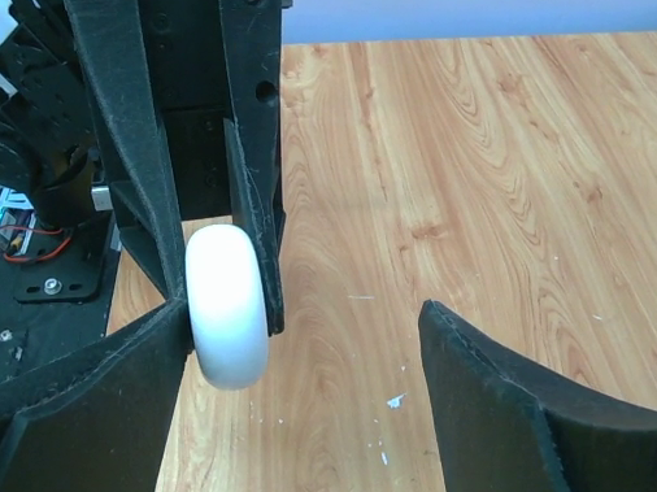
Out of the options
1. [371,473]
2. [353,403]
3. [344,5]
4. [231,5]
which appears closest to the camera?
[231,5]

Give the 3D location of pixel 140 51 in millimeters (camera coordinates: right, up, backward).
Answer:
(-60, 62, -161)

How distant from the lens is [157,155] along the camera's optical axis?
0.16 meters

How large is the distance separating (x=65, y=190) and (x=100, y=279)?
0.08m

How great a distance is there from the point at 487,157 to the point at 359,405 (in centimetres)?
30.5

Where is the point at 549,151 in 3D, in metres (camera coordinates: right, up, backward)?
(0.239, 0.102, -0.545)

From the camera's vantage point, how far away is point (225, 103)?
0.19 meters

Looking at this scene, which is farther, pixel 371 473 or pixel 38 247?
pixel 38 247

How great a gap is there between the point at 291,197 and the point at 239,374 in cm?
37.2

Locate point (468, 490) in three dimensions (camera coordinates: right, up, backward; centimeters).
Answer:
(2.8, -4.9, -10.2)

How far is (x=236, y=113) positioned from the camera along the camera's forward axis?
0.17 m

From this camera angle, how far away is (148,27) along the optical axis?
0.17 meters

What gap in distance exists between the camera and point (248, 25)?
0.553 ft

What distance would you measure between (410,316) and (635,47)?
530mm

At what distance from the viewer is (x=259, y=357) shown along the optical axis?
13.8 cm

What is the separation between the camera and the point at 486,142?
1.812ft

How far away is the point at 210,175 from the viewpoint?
21.1 centimetres

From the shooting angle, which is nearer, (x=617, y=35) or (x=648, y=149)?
(x=648, y=149)

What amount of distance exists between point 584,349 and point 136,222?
362mm

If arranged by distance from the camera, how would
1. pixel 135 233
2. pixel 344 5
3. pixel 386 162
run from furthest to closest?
1. pixel 344 5
2. pixel 386 162
3. pixel 135 233

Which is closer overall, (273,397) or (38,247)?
(273,397)

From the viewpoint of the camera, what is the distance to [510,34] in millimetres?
705

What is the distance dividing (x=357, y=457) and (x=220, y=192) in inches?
9.09
